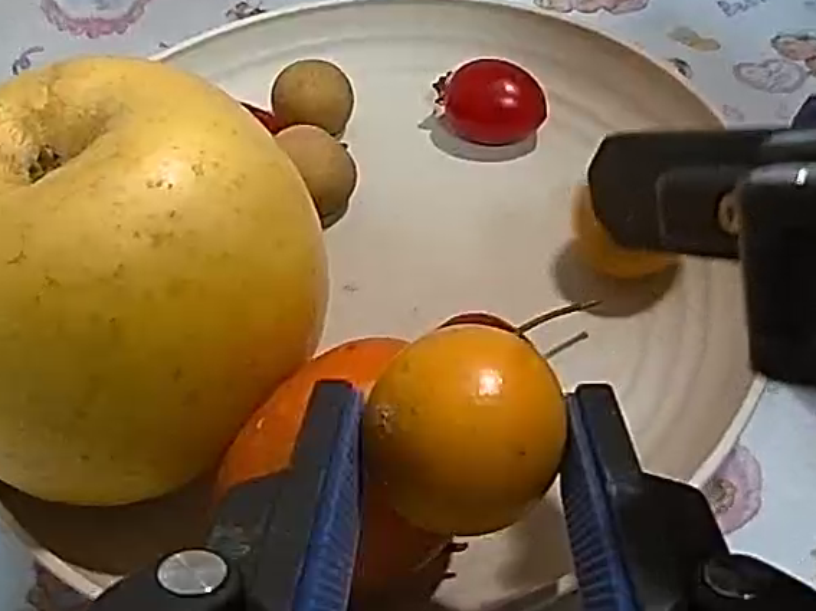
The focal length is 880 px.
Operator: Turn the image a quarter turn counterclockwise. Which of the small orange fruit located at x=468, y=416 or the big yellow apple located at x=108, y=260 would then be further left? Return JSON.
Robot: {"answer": "the big yellow apple"}
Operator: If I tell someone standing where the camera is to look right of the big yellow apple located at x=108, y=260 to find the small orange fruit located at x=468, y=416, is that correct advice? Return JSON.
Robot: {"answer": "yes"}
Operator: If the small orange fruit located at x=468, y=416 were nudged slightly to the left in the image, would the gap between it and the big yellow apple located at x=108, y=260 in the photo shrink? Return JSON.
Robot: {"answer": "yes"}
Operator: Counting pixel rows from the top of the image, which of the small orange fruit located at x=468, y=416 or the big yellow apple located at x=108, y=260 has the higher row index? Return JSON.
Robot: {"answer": "the small orange fruit"}
